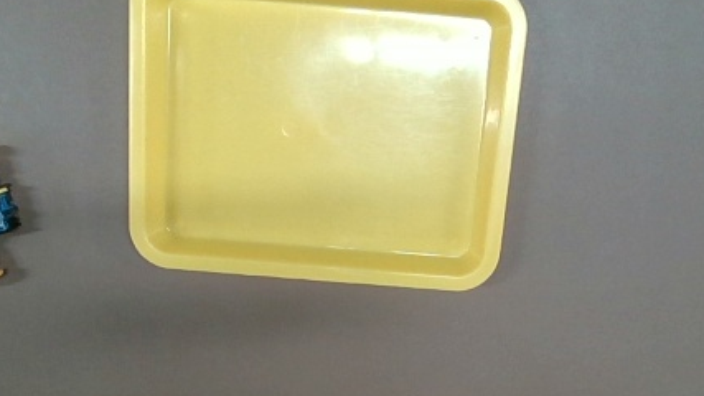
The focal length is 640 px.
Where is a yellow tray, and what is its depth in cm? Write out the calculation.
Position in the image: (323, 114)
Opposite edges: (130, 110), (511, 139)
Apparent size = √((511 - 130)² + (139 - 110)²) = 382 px
Physical size ≈ 32.9 cm
Distance from the camera = focal length · physical size / apparent size = 640 · 32.9 / 382 = 55.1 cm
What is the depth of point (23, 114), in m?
0.58
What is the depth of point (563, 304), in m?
0.60
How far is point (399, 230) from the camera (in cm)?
59.3
